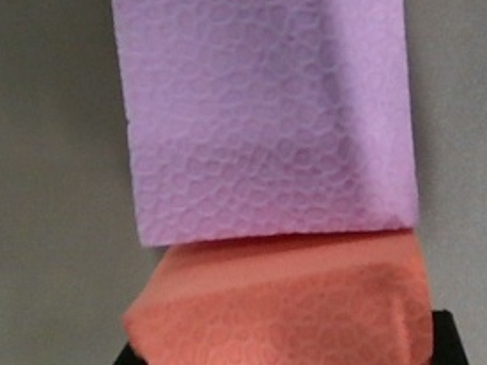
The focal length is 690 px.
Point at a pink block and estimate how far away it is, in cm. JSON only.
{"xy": [266, 100], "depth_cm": 14.4}
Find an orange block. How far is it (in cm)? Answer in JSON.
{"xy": [282, 348], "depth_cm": 13.6}
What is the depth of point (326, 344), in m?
0.136
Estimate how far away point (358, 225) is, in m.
0.145
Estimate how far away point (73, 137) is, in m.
0.214
